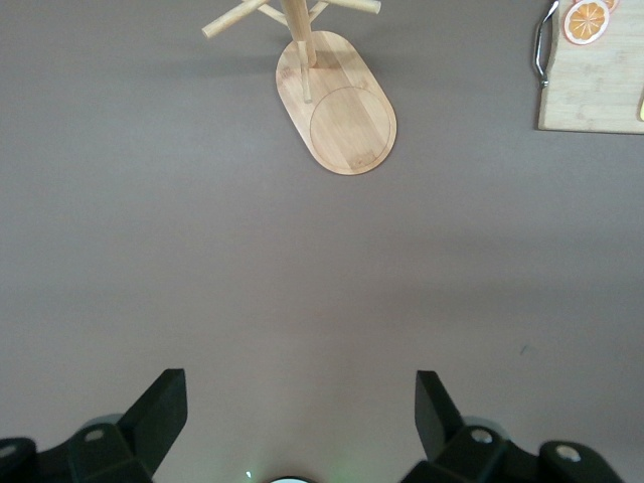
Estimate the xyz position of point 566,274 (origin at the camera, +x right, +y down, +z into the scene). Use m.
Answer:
(0.385, 0.045, 0.619)

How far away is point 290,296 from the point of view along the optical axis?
2.094 ft

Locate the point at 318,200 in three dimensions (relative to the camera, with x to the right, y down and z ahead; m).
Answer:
(-0.011, -0.071, 0.612)

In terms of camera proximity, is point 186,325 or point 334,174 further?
point 186,325

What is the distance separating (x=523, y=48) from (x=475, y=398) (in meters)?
0.56

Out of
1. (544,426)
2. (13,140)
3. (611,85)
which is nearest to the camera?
(611,85)

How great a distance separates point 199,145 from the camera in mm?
605

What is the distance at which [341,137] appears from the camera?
588 mm

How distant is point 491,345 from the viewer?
64.1 centimetres

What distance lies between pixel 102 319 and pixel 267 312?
0.28m

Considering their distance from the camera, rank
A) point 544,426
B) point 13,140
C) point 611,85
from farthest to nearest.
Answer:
1. point 544,426
2. point 13,140
3. point 611,85

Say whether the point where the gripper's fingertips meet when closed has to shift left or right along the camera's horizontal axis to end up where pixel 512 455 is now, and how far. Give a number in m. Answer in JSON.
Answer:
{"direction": "right", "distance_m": 0.060}

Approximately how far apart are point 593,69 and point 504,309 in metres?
0.38

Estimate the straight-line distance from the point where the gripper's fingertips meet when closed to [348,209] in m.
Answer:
0.47

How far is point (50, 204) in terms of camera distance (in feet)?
2.05

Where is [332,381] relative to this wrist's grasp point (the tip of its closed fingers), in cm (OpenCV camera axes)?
(2.3, 16.8, 49.5)

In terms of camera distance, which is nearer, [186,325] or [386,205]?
[386,205]

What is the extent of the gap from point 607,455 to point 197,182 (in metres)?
0.83

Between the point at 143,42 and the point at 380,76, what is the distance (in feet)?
1.19

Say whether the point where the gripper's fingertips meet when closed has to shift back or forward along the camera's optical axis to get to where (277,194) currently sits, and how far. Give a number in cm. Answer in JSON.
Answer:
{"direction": "forward", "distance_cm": 44.9}

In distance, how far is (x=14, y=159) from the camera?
24.26 inches

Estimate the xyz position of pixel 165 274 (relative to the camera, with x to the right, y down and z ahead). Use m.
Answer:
(-0.262, 0.047, 0.639)

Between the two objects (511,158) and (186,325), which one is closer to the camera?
(511,158)

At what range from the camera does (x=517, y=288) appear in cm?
62.5

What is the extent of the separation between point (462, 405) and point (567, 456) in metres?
0.63

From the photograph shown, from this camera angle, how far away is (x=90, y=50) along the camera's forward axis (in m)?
0.59

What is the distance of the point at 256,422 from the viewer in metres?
0.68
